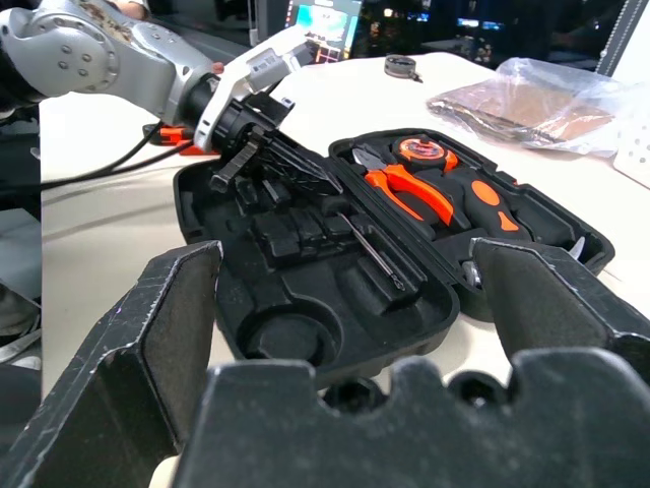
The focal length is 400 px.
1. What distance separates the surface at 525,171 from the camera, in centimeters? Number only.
47.0
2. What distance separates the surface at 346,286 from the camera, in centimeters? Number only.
26.7
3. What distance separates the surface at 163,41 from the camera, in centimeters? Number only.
28.0
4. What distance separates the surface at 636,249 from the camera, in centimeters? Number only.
35.0
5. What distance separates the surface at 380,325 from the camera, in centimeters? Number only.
24.5
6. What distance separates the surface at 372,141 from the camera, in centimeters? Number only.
43.3
